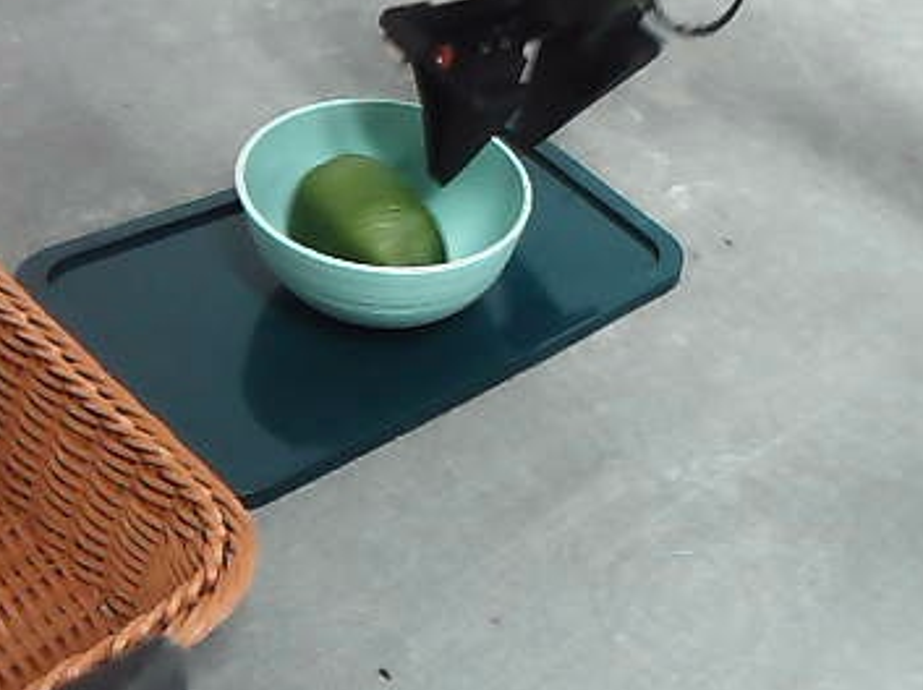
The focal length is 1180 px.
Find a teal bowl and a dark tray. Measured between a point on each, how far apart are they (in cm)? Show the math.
Teal bowl: at (485, 207), depth ~ 53.9 cm
Dark tray: at (281, 390), depth ~ 48.0 cm
Offset in the image plane ~ 11.2 cm
Depth offset = 53.9 - 48.0 = 5.9 cm
Distance = sqrt(offset in the image plane**2 + depth offset**2) = sqrt(11.2**2 + 5.9**2) = 12.7 cm
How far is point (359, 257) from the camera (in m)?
0.497
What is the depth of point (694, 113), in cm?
69.4
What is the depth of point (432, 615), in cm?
42.1
